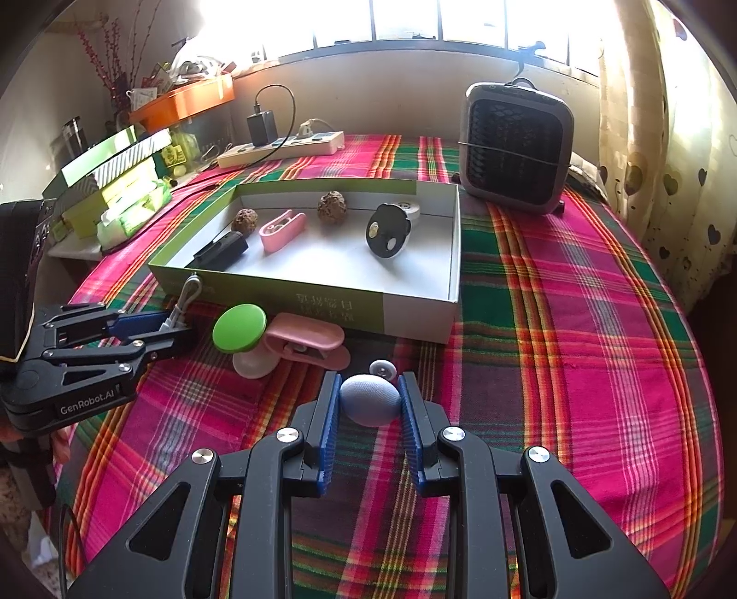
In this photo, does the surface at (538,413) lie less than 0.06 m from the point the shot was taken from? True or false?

false

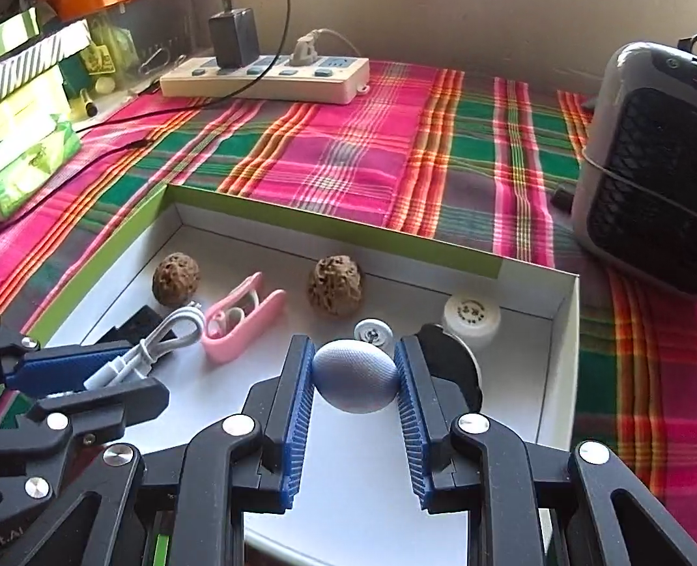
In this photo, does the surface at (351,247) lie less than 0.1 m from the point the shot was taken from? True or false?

false

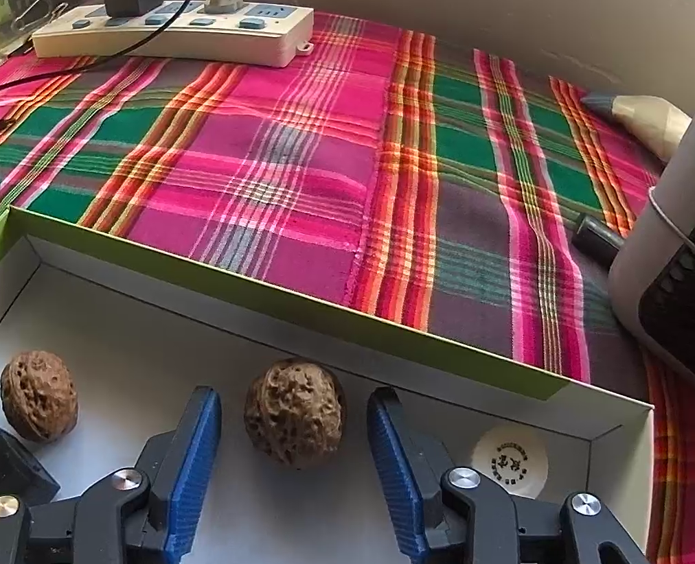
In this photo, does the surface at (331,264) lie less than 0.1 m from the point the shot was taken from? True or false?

false

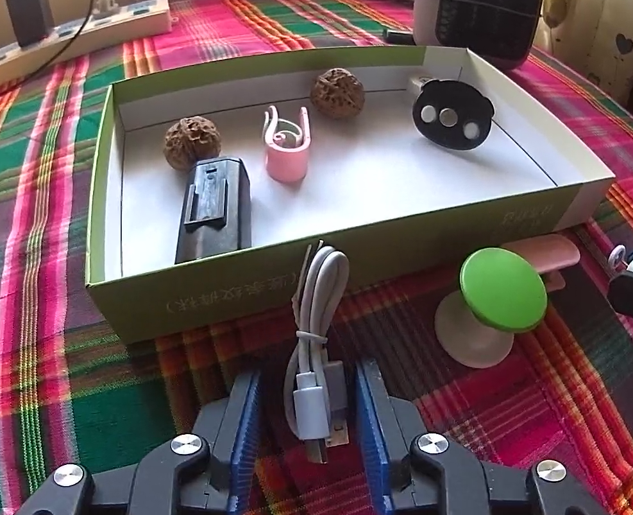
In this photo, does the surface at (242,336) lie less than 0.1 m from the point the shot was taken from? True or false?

false

